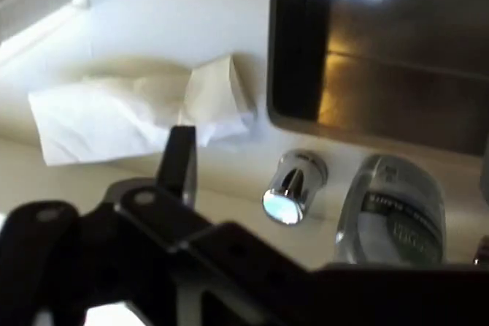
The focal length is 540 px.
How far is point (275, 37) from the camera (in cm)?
44.8
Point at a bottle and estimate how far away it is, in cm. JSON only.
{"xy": [392, 218], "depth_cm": 38.9}
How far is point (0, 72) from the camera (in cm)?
57.3
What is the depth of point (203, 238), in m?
0.09
